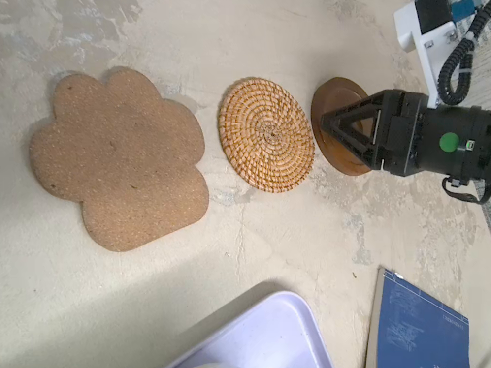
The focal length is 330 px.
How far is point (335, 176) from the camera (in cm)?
37.2
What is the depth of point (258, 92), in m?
0.323
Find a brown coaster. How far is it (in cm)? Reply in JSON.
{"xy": [115, 154], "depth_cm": 23.8}
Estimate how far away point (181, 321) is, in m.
0.250
